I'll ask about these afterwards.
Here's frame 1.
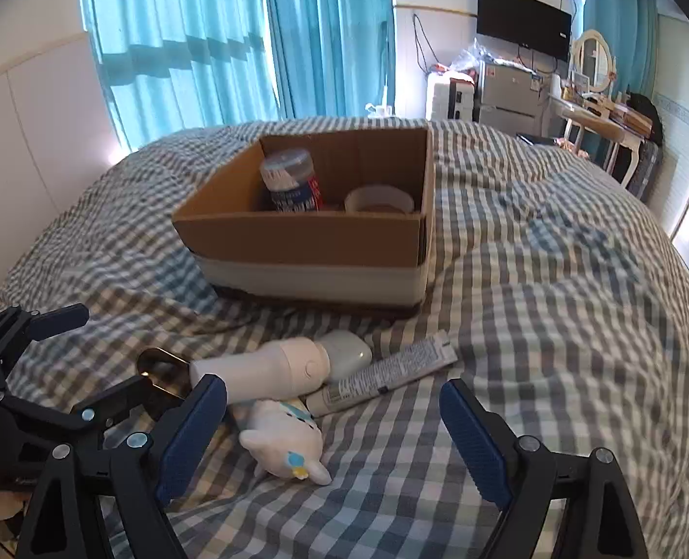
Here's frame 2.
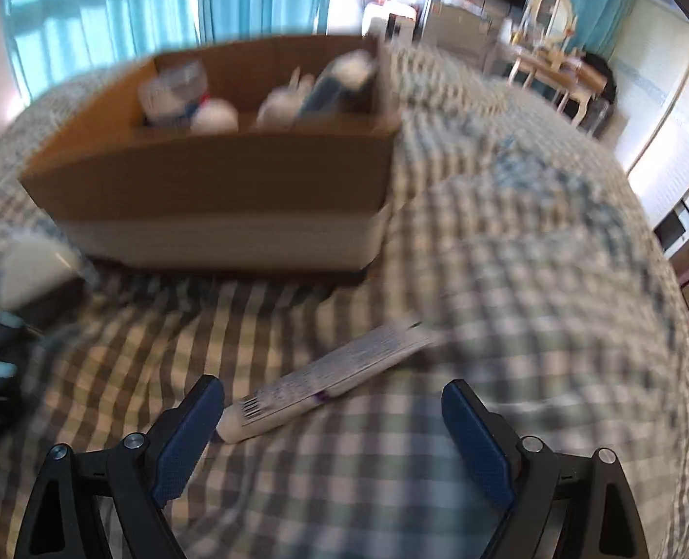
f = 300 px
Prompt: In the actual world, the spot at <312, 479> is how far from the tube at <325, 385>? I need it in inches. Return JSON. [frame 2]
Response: {"answer_in": 1.7}

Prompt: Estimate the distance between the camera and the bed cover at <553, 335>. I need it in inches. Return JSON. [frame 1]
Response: {"answer_in": 6.4}

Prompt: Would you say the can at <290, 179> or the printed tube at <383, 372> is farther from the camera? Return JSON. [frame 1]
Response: {"answer": "can"}

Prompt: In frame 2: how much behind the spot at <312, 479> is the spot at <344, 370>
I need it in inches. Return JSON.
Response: {"answer_in": 1.1}

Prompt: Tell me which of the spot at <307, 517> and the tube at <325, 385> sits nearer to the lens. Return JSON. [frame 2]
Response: {"answer": "spot at <307, 517>"}

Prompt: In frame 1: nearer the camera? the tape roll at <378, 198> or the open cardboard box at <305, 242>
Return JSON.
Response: {"answer": "open cardboard box"}

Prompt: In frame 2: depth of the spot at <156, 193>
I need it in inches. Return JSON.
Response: {"answer_in": 4.3}

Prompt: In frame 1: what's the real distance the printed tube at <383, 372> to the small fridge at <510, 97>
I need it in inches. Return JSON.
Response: {"answer_in": 78.4}

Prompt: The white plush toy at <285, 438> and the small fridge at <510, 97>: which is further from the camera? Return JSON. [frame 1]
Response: {"answer": "small fridge"}

